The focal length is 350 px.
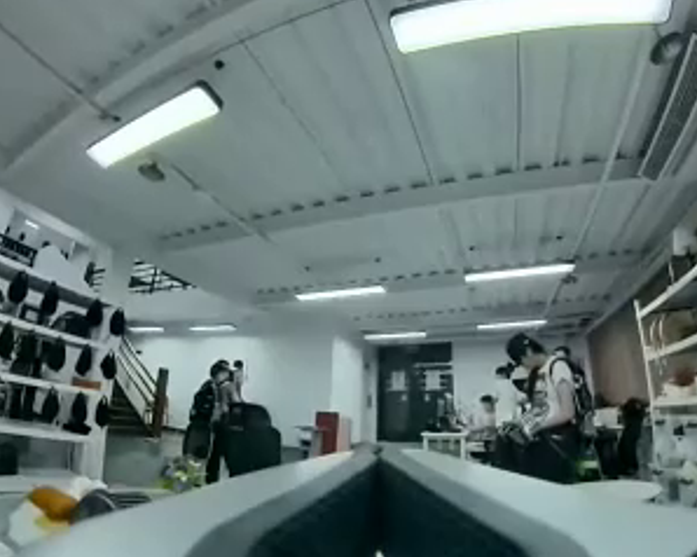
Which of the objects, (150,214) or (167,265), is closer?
(150,214)

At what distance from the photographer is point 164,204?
3.365m

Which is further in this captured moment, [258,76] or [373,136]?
[373,136]

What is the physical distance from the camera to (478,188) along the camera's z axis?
2.725 meters

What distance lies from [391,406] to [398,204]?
3.093 metres

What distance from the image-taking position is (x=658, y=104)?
1.749 metres

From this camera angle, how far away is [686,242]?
6.427ft

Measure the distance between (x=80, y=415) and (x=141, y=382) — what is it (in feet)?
10.045

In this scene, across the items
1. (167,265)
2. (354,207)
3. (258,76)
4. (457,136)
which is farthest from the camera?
(167,265)

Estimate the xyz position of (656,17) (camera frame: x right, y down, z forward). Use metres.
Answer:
(1.253, -1.099, 0.958)

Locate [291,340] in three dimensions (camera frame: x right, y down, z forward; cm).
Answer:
(-85.6, 92.1, 519.0)

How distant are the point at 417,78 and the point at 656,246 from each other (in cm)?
382.0

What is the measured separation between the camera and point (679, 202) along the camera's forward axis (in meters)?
2.667

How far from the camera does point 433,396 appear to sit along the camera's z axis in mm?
4667

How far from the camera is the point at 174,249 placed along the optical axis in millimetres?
3928

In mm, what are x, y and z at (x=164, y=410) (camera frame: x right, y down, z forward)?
(-2956, 2102, 5170)

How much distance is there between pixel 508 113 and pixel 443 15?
3.701ft

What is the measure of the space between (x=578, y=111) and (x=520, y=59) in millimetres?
637

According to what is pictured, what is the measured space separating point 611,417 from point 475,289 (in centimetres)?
257.2

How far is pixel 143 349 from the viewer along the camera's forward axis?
544.2cm

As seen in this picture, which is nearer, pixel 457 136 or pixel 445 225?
pixel 457 136

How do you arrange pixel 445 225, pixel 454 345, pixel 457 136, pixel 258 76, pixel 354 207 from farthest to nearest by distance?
pixel 454 345 > pixel 445 225 > pixel 354 207 > pixel 457 136 > pixel 258 76

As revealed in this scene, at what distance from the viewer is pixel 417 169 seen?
2.753 m
